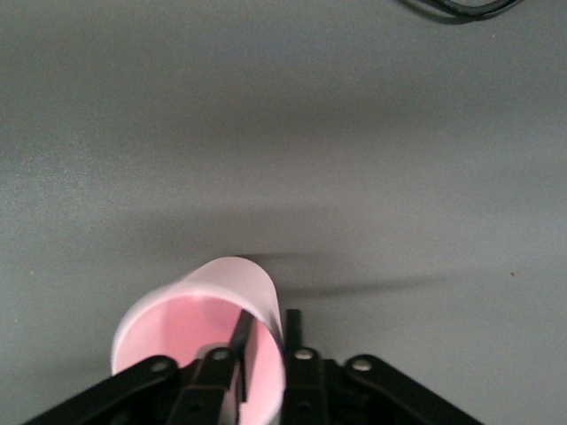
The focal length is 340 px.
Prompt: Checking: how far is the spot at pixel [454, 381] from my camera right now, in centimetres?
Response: 23.6 centimetres

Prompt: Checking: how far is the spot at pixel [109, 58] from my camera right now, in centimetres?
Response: 21.1 centimetres

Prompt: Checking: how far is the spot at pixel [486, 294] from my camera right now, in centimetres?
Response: 22.8 centimetres

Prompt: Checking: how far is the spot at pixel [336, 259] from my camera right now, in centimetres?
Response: 22.6 centimetres

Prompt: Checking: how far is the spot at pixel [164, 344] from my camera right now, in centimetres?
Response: 17.9 centimetres

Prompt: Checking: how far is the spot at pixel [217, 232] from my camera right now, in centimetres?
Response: 22.4 centimetres

